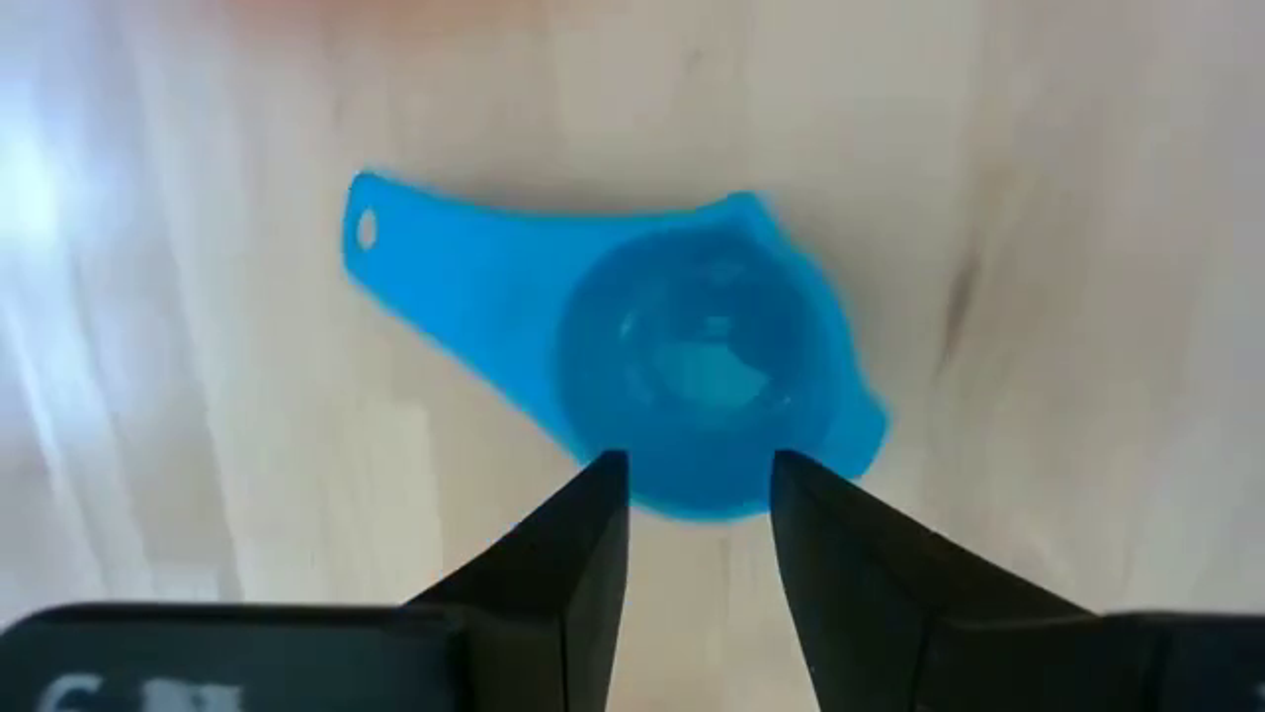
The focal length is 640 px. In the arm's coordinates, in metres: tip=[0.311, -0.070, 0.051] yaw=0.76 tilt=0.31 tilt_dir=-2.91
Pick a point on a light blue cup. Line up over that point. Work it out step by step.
Light blue cup: at (653, 325)
Where the gripper would land: (736, 402)
Error right in the picture: about -0.021 m
Error up in the picture: about 0.019 m
Picture right, in the arm's axes = (cos(yaw), sin(yaw)) = (cos(0.76), sin(0.76)) = (0.725, 0.689)
Picture up, in the arm's axes = (-sin(yaw), cos(yaw)) = (-0.689, 0.725)
Move = error right * picture right + error up * picture up = -0.021 * (0.725, 0.689) + 0.019 * (-0.689, 0.725) = (-0.028, -0.001) m
New position = tip + move = (0.311, -0.070) + (-0.028, -0.001) = (0.283, -0.071) m
Distance to move = sqrt((-0.028)^2 + (-0.001)^2) = 0.028 m
Lined up before the move (within 0.02 m)? 0.028 >= 0.02, so no
